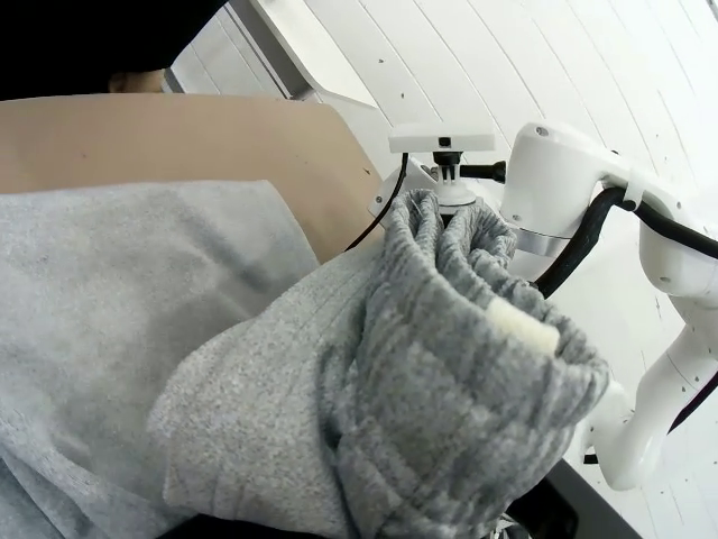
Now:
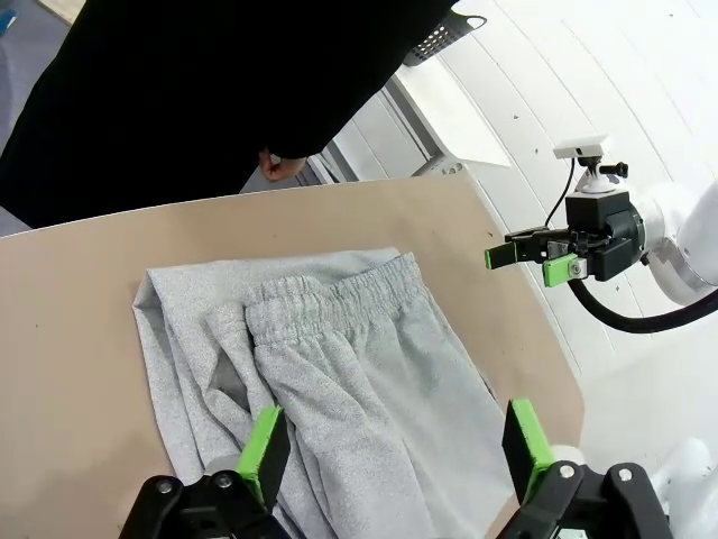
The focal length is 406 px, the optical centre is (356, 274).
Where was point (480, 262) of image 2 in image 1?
[361, 200]
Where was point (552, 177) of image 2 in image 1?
[419, 122]
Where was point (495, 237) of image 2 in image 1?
[372, 175]
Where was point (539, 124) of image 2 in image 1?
[406, 68]
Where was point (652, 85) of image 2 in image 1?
[530, 33]
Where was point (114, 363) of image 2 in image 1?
out of view
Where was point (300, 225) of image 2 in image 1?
[123, 141]
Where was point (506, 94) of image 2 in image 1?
[372, 38]
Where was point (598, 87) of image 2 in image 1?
[472, 32]
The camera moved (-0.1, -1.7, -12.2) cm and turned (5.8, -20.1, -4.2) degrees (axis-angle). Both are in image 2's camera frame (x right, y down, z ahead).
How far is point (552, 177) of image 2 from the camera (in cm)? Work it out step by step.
Match in image 1: (419, 122)
Lens distortion: too large to triangulate
Depth ≈ 161.6 cm
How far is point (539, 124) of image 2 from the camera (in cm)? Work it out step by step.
Match in image 1: (406, 68)
Lens distortion: too large to triangulate
Depth ≈ 158.5 cm
